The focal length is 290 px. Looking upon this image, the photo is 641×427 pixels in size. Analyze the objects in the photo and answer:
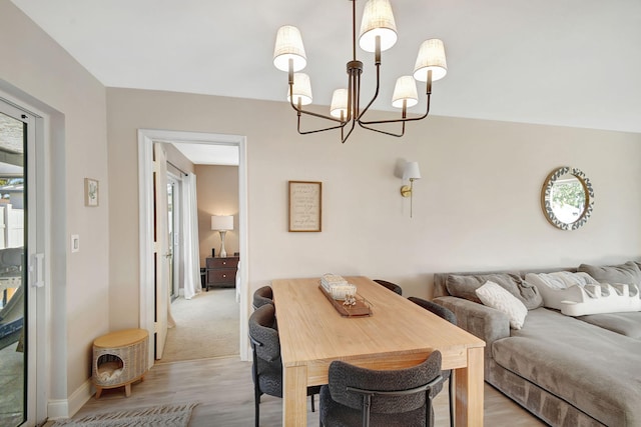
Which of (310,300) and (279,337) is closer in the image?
(279,337)

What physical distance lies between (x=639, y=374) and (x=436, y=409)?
119 cm

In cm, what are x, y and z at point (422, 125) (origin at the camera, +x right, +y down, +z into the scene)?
(109, -95, 312)

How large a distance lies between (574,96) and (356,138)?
205cm

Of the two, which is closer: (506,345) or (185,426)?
(185,426)

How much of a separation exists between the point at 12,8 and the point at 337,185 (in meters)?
2.41

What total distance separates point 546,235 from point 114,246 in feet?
15.1

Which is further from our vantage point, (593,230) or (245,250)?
(593,230)

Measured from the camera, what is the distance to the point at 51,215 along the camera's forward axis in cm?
191

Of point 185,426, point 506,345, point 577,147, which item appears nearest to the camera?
point 185,426

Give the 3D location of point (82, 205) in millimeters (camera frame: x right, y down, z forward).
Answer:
(-1736, -58, 2117)

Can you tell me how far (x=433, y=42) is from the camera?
4.51 feet

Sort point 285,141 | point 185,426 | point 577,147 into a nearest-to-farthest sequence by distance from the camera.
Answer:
point 185,426
point 285,141
point 577,147

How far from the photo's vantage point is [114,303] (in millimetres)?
2484

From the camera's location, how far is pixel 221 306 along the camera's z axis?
4.50 meters

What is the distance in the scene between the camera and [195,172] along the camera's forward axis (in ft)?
19.4

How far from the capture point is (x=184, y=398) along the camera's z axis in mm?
2189

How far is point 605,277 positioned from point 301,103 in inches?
148

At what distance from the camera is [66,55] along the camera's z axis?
195 centimetres

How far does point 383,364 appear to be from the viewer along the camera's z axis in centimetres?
127

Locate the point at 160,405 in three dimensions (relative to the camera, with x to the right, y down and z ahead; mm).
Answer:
(-1157, 1393, 2102)

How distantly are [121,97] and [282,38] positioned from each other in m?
1.97

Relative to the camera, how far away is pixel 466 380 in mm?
1380
